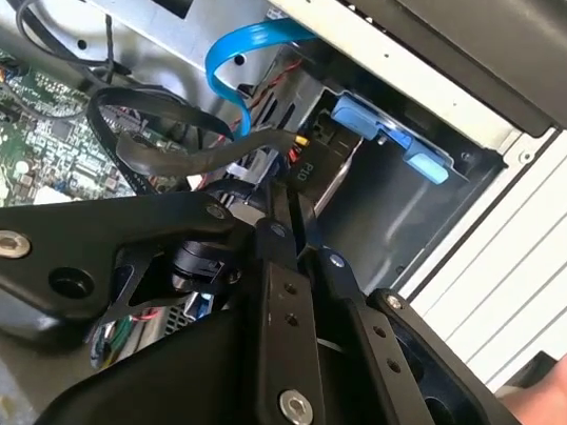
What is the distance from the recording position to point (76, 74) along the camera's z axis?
267 millimetres

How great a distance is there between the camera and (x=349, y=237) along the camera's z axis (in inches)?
9.06

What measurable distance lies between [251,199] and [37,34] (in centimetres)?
20.7

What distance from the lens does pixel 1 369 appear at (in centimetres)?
6.1

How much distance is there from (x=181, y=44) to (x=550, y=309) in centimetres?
39.4

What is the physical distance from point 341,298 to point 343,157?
70mm

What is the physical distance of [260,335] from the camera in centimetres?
7.7

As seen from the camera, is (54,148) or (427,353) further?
(54,148)

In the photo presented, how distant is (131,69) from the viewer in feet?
0.877

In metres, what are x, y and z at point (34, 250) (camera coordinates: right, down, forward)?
(-0.043, 0.007, 0.070)

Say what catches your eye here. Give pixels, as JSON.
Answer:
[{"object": "loose blue ribbon cable", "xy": [232, 42]}]

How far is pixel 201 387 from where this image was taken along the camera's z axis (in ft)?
0.226

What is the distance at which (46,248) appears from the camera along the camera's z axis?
0.072 m

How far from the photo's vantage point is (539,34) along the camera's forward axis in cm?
12.9

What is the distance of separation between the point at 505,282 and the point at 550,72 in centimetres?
28.6

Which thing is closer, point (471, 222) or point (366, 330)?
point (366, 330)

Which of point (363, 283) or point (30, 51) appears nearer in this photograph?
point (363, 283)

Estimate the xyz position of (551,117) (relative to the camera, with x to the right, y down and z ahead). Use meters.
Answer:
(0.086, -0.031, 0.137)
